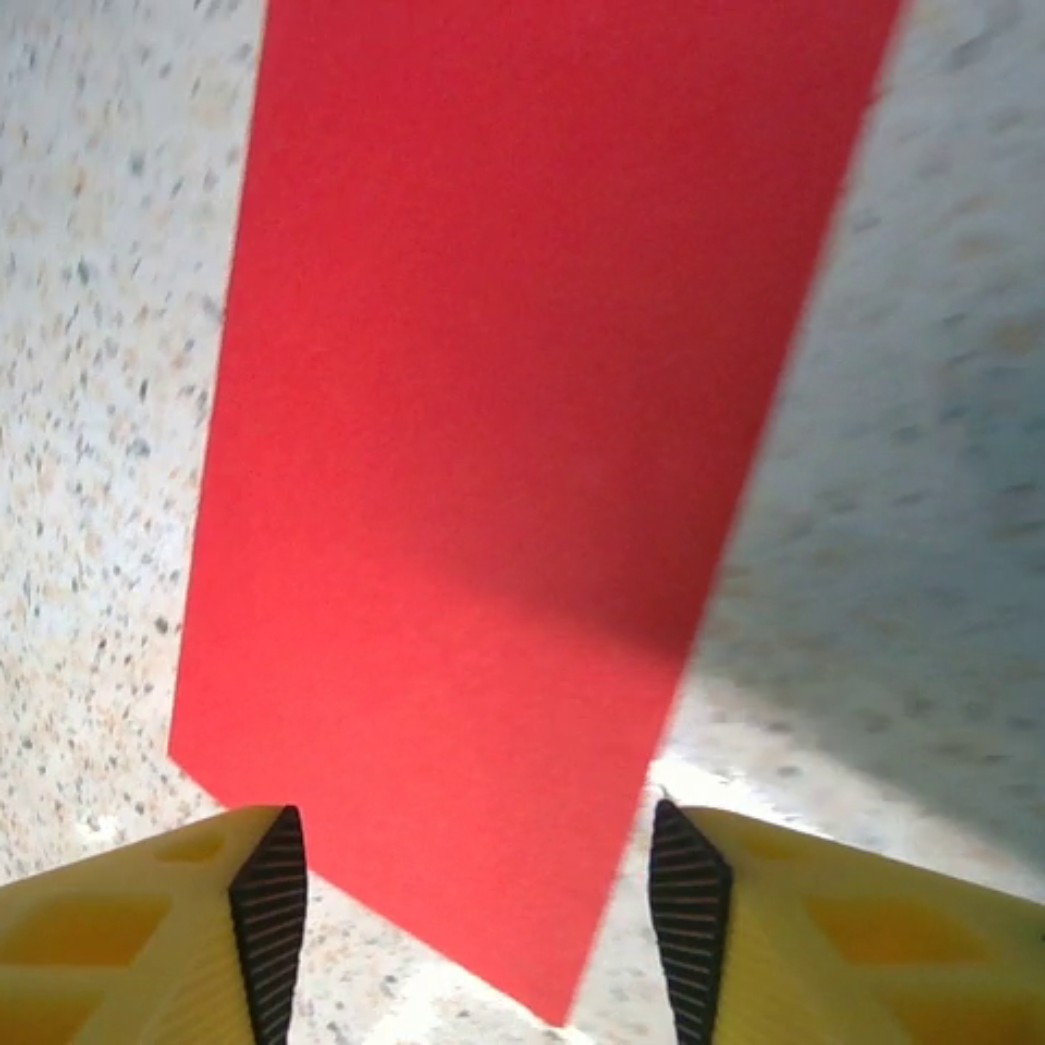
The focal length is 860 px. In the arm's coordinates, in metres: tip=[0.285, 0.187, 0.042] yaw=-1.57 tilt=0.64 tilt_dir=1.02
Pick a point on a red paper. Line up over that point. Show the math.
Red paper: pixel (530, 436)
Spot straight below the gripper: (612, 741)
Offset right in the picture ≈ -0.013 m
Offset up in the picture ≈ 0.043 m
Picture right, in the arm's axes = (cos(yaw), sin(yaw)) = (cos(-1.57), sin(-1.57)) = (0.001, -1.000)
Picture up, in the arm's axes = (-sin(yaw), cos(yaw)) = (1.000, 0.001)
Move = offset right × picture right + offset up × picture up = -0.013 × (0.001, -1.000) + 0.043 × (1.000, 0.001) = (0.043, 0.013) m
New position = tip + move = (0.285, 0.187) + (0.043, 0.013) = (0.328, 0.200) m
Distance to move = √(0.043² + 0.013²) = 0.045 m
Lined up already (within 0.02 m)? 0.045 ≥ 0.02, so no
